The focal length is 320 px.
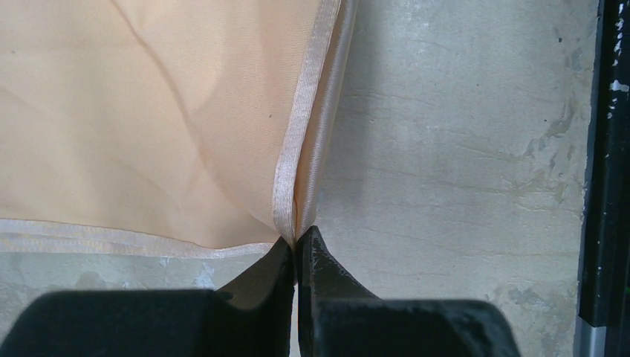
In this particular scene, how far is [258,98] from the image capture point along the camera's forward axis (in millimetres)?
176

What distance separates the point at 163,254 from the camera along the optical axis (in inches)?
7.97

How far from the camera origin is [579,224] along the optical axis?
0.215 m

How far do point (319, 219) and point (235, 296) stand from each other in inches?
5.09

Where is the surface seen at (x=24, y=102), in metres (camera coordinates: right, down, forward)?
(-0.165, -0.044, 0.176)

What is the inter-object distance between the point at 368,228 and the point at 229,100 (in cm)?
11.5

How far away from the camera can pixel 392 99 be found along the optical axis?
0.615 ft

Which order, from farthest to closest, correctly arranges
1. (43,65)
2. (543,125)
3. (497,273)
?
(497,273) → (543,125) → (43,65)

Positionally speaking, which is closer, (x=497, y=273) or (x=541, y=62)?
(x=541, y=62)

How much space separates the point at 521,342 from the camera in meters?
0.235

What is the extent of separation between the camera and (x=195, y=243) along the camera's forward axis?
0.661ft

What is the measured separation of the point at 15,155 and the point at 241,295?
7.67 inches

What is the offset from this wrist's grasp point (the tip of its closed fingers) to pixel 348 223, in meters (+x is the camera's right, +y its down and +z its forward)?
(0.026, 0.002, 0.056)

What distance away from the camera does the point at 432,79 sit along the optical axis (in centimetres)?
18.6

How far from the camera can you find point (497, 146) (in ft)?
0.651

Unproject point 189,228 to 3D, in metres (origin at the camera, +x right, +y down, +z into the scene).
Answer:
(-0.081, 0.029, 0.198)

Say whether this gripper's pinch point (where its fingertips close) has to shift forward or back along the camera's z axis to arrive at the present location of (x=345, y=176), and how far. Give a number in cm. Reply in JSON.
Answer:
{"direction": "forward", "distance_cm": 4.9}

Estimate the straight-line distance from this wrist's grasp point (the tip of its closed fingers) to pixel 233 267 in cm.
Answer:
8.2

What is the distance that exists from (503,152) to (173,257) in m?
0.220

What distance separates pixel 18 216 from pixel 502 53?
1.000 feet

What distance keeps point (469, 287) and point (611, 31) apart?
17.7 centimetres

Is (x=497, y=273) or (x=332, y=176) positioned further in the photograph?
(x=497, y=273)

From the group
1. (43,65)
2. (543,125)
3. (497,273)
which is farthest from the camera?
(497,273)

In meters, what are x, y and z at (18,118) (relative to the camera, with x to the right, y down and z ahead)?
(-0.169, -0.035, 0.178)

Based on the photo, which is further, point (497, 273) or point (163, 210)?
point (497, 273)

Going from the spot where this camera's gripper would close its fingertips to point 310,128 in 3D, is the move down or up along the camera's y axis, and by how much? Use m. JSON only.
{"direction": "up", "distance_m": 0.049}

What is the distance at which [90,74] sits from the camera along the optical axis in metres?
0.175
